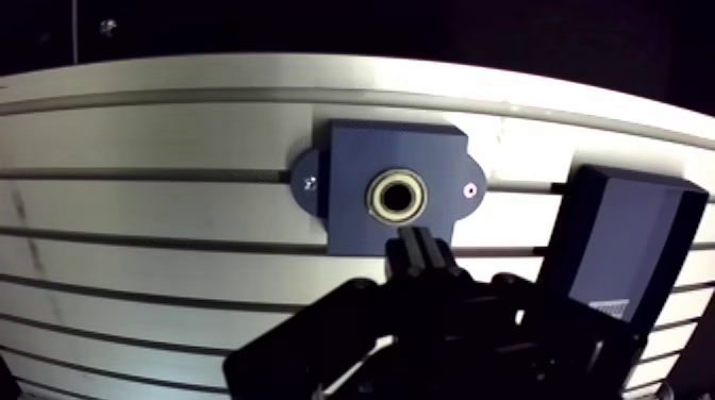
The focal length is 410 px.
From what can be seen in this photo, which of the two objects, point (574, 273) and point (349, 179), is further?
point (574, 273)

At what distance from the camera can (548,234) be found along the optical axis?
0.876 ft

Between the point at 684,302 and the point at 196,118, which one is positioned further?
the point at 684,302

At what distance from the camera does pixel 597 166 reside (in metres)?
0.242

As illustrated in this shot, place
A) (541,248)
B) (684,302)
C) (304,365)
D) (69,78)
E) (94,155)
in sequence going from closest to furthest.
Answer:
(304,365) → (69,78) → (94,155) → (541,248) → (684,302)

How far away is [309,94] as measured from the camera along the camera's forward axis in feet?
0.755

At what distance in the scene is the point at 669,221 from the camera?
26.2 centimetres

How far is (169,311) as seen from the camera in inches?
11.22

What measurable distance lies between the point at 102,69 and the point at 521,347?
0.257m

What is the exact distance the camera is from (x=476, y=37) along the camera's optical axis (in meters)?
0.242

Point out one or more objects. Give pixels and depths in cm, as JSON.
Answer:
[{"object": "blue housing", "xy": [345, 218], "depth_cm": 23.0}, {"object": "bearing", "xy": [397, 197], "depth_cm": 22.8}, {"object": "slotted table", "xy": [159, 202], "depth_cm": 24.9}, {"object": "dark tray", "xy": [628, 229], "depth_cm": 26.3}]

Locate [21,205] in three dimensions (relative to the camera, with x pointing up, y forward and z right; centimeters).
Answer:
(-0.1, 24.5, -24.8)

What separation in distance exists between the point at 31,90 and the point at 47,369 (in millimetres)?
289

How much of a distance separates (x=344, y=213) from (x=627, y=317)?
0.956 ft

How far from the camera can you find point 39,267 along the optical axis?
267 millimetres

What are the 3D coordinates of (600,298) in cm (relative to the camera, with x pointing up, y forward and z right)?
(-8.0, 28.8, 21.8)

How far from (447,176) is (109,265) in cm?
24.5

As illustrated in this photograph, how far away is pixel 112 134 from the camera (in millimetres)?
228
